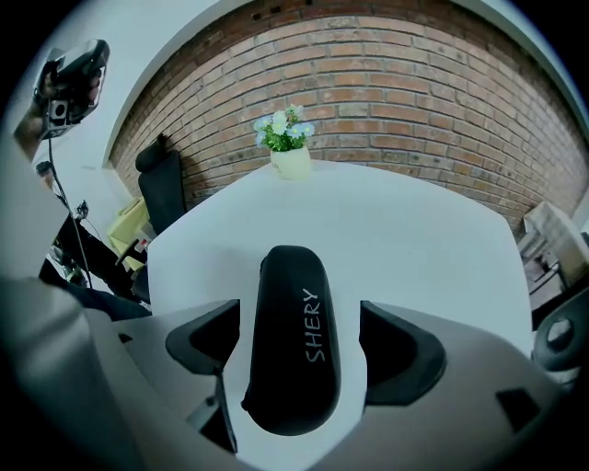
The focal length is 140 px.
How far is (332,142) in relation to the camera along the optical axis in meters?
0.500

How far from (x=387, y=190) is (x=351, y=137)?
14.03 inches

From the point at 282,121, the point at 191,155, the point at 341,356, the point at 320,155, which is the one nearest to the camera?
the point at 341,356

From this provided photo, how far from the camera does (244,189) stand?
394 mm

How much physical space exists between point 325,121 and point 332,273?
0.574m

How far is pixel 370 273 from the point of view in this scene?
15.6 centimetres

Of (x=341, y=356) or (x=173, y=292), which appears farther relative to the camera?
(x=173, y=292)

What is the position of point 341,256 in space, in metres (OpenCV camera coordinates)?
(0.063, 0.027, 0.181)

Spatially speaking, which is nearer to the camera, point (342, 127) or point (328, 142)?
point (342, 127)

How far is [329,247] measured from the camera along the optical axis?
194 millimetres

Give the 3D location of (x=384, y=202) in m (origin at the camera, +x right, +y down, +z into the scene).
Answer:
(0.174, -0.065, 0.241)

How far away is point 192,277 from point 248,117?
0.659 metres

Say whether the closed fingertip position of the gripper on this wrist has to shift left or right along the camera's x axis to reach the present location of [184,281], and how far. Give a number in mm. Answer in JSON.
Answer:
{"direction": "left", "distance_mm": 181}

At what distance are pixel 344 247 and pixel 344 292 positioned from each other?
66mm

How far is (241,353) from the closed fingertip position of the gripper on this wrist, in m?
0.088

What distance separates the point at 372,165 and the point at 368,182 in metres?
0.324

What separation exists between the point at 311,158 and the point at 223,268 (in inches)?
22.69

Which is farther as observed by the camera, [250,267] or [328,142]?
[328,142]

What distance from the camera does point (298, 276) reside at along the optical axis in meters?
0.116

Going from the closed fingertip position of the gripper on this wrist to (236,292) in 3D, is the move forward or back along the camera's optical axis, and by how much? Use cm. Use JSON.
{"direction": "forward", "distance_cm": 6.2}

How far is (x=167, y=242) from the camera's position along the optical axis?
287mm

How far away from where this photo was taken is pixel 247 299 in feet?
0.525

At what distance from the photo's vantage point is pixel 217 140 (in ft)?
1.919

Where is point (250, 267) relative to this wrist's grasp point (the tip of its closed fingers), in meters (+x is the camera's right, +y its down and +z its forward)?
(-0.057, -0.008, 0.088)

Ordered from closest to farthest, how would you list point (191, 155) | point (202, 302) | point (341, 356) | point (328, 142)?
point (341, 356)
point (202, 302)
point (328, 142)
point (191, 155)

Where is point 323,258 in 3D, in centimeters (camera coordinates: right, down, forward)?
(3.8, 3.1, 18.3)

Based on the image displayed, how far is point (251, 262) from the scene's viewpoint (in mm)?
200
